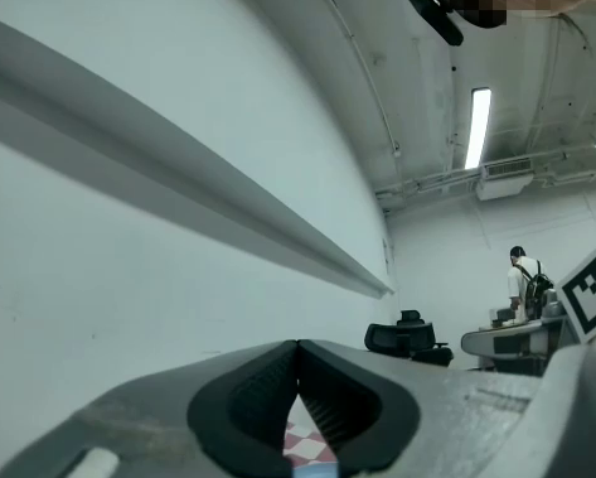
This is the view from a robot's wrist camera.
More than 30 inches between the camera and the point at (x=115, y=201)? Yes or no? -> No
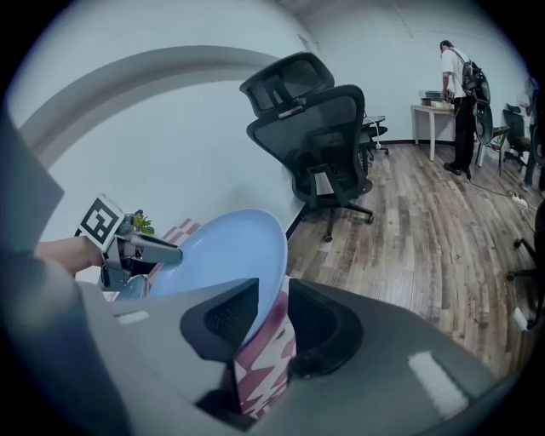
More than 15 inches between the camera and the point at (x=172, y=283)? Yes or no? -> No
